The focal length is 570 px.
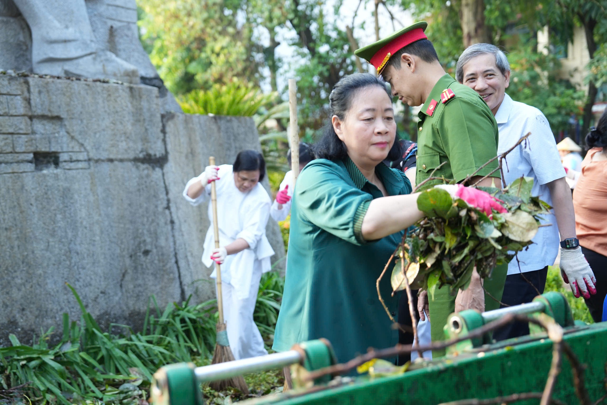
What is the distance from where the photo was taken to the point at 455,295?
2074 millimetres

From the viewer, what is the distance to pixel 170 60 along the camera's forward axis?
16391 mm

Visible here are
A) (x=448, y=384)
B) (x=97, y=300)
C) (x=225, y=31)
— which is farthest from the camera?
(x=225, y=31)

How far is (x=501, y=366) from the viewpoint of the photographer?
113cm

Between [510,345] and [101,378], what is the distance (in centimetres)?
371

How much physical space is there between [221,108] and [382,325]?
17.4 feet

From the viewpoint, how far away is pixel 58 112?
4691 mm

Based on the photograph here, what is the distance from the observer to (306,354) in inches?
44.2

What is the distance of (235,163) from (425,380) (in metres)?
4.17

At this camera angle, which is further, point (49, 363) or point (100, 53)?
point (100, 53)

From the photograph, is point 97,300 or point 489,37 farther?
point 489,37

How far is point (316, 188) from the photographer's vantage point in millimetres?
1859

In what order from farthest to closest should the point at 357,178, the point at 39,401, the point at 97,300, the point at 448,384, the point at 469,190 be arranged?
the point at 97,300
the point at 39,401
the point at 357,178
the point at 469,190
the point at 448,384

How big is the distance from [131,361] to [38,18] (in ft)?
10.0

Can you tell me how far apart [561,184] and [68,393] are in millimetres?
3404

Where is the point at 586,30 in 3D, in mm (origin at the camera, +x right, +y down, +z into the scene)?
(6761, -4107, 13695)

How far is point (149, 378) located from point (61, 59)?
2878mm

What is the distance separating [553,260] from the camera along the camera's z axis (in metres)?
2.89

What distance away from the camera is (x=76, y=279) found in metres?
4.68

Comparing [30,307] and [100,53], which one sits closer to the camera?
[30,307]

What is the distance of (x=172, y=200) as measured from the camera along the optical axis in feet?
18.1

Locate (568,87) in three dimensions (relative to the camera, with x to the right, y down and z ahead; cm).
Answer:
(701, -305, 1517)

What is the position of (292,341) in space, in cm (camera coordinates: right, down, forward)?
(-4, 51, 213)
